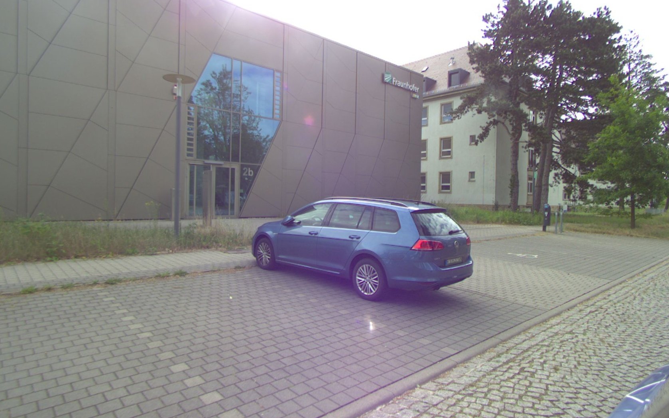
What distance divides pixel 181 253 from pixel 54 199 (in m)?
8.33

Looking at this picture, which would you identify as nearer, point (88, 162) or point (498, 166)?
point (88, 162)

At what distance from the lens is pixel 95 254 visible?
8.19m

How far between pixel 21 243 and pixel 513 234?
635 inches

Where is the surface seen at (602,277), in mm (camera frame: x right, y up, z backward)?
(5616, -1387, -8553)

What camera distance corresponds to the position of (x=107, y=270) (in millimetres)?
6814

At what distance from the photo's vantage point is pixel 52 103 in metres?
13.7

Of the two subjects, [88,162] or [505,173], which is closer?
[88,162]

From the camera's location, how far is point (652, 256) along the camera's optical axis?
12060mm

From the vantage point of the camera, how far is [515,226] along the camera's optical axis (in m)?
20.8

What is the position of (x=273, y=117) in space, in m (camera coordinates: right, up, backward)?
(-3.13, 4.51, -20.12)

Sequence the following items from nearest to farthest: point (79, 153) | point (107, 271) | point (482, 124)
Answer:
point (107, 271) → point (79, 153) → point (482, 124)

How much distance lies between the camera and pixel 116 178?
15.2 meters

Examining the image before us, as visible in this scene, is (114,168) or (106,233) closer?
(106,233)

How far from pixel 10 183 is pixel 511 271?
50.7ft

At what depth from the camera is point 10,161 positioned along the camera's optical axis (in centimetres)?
1292

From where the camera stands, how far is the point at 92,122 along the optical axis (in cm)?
1451

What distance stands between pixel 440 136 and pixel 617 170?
21301 millimetres

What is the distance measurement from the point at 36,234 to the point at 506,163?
38148 millimetres

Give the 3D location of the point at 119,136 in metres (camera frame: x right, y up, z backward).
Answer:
(-8.43, 2.75, -15.21)

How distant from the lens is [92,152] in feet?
47.7

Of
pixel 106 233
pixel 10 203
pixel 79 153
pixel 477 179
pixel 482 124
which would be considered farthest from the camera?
pixel 477 179

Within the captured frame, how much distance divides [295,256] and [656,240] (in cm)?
1723
